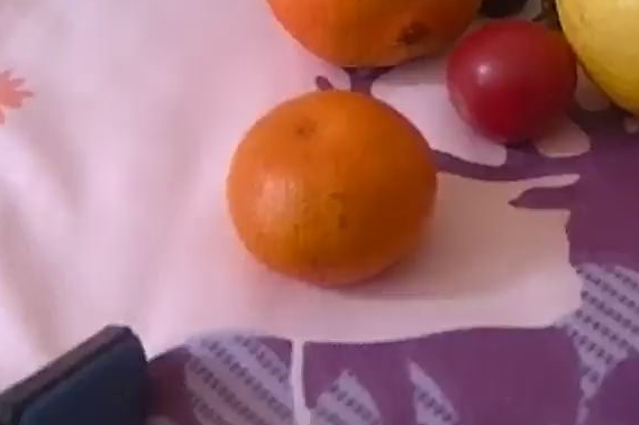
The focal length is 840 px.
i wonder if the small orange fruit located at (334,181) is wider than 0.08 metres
No.
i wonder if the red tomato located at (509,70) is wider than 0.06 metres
No.
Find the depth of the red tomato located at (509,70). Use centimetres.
About 19.0 centimetres.
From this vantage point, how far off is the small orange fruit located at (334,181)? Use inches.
About 6.0 inches.
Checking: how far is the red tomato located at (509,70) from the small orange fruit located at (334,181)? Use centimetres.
About 5.7 centimetres.
